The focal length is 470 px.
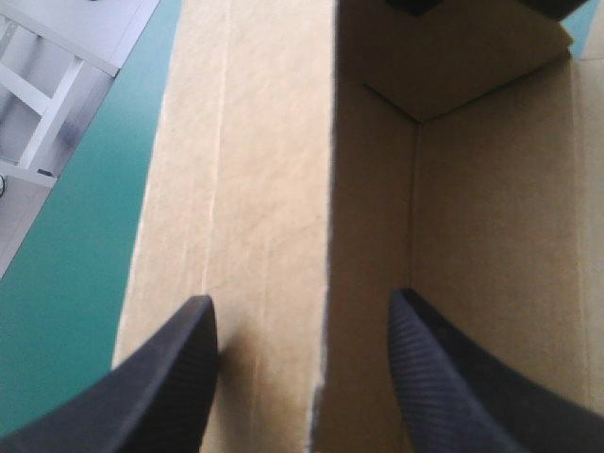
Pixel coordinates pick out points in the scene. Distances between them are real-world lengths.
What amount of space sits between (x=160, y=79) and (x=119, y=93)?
0.228 ft

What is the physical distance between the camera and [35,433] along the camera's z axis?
64 millimetres

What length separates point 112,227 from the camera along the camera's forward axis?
0.472 meters

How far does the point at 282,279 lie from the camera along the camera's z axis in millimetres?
111

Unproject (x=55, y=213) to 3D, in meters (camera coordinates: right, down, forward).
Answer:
(-0.277, 0.012, 0.537)

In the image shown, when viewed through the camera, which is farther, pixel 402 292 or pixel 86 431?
pixel 402 292

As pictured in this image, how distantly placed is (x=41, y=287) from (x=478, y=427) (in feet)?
1.784

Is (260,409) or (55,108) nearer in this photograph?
(260,409)

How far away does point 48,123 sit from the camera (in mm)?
1506

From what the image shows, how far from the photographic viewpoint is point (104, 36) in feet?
6.358

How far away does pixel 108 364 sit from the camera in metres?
0.426

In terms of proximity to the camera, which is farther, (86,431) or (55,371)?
(55,371)

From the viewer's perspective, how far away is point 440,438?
0.084 metres

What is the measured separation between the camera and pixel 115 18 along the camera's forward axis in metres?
1.933

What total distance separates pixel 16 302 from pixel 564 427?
0.592m

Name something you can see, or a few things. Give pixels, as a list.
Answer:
- box (254, 189)

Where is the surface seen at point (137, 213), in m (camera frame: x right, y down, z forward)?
(-0.157, 0.010, 0.457)
